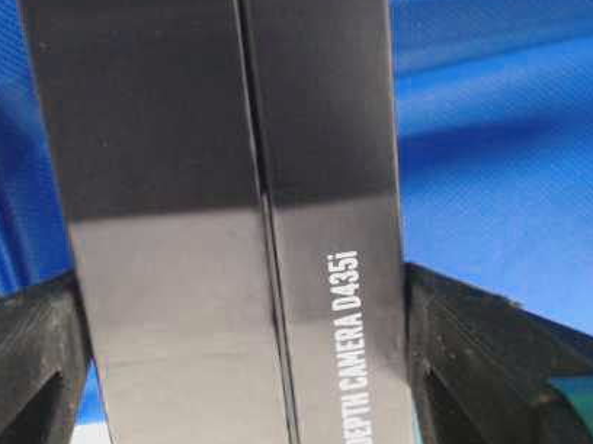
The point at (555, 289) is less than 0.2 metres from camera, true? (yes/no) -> No.
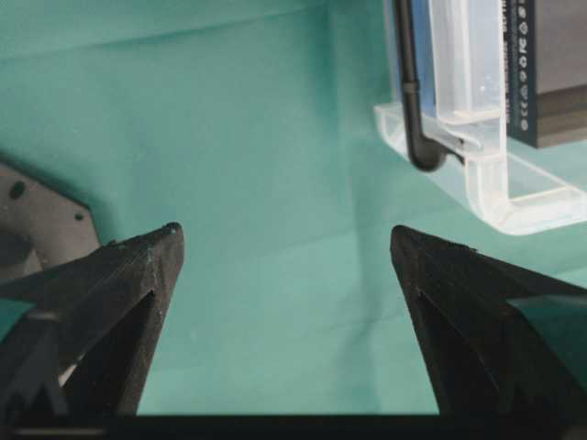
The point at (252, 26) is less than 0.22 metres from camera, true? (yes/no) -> No.
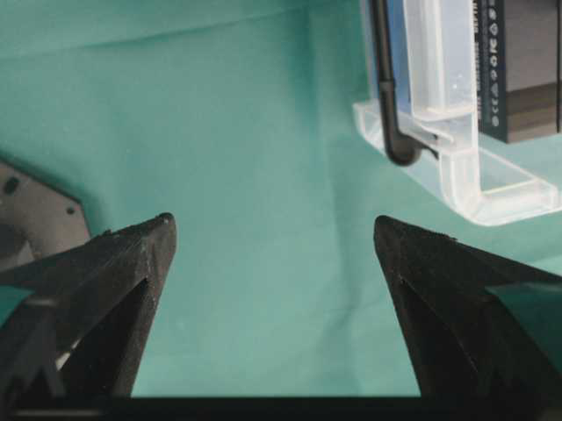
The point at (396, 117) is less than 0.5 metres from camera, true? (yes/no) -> Yes.
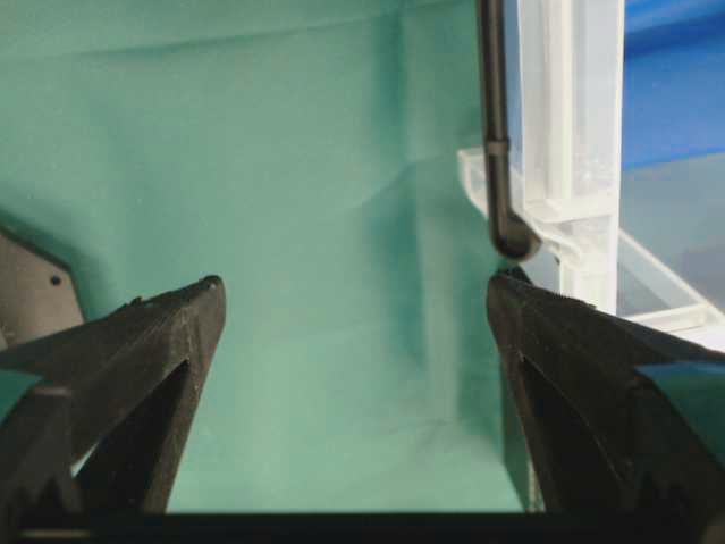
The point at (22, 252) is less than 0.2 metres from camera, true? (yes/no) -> No.
